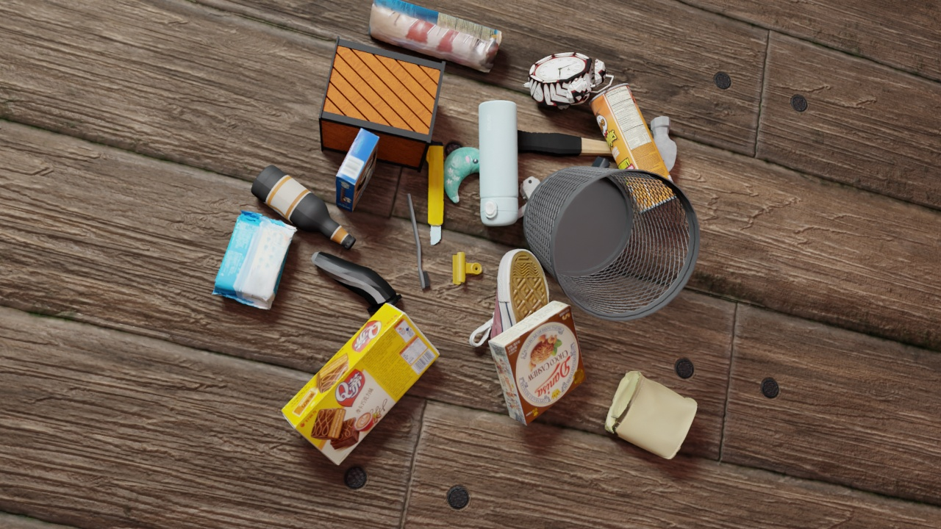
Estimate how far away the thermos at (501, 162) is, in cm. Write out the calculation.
Edges: (497, 99), (500, 226)
Real span across the view ≈ 21.4 cm
Span in the image = √((500 - 497)² + (226 - 99)²) = 127 px
Focal length ≈ 670 px
Depth = focal length × real span / span in the image = 670 × 21.4 / 127 = 112.9 cm
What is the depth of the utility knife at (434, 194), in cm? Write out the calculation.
Edges: (435, 144), (435, 245)
Real span across the view ≈ 17.3 cm
Span in the image = 245 - 144 = 101 px
Depth = focal length × real span / span in the image = 670 × 17.3 / 101 = 114.8 cm
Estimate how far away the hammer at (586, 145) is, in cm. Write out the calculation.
Edges: (518, 131), (677, 150)
Real span across the view ≈ 28.9 cm
Span in the image = √((677 - 518)² + (150 - 131)²) = 160 px
Depth = focal length × real span / span in the image = 670 × 28.9 / 160 = 121.0 cm
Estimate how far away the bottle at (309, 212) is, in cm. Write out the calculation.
Edges: (258, 175), (352, 247)
Real span across the view ≈ 19.1 cm
Span in the image = √((352 - 258)² + (247 - 175)²) = 118 px
Depth = focal length × real span / span in the image = 670 × 19.1 / 118 = 108.4 cm
